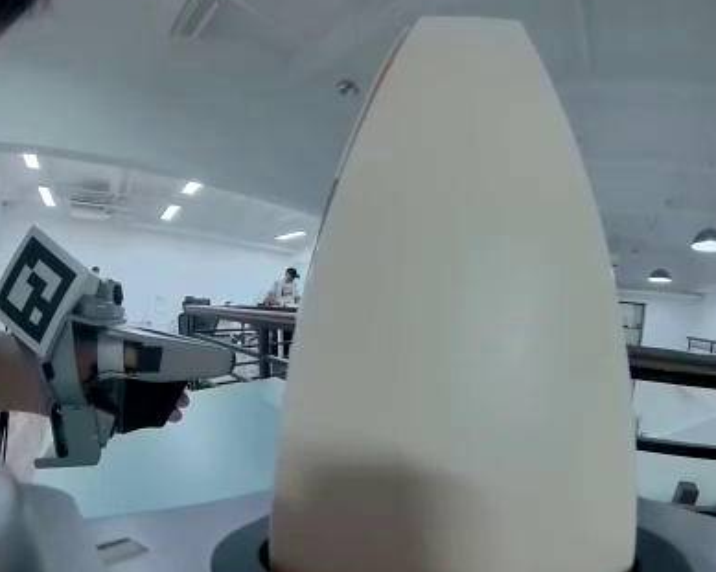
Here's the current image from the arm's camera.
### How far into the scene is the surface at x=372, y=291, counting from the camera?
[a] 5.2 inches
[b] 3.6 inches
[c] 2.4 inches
[c] 2.4 inches

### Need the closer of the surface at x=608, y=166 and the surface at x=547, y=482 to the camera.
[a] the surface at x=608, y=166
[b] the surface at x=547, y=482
[b] the surface at x=547, y=482

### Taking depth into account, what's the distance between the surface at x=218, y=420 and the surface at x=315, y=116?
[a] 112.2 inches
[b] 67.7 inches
[a] 112.2 inches

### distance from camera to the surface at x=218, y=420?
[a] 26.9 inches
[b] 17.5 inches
[a] 26.9 inches

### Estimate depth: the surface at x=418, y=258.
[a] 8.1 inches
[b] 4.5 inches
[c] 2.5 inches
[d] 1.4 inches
[c] 2.5 inches

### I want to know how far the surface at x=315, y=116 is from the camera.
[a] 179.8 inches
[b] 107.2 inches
[b] 107.2 inches

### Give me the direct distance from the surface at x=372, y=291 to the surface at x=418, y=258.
0.5 inches

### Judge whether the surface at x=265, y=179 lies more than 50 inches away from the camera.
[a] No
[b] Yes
[b] Yes

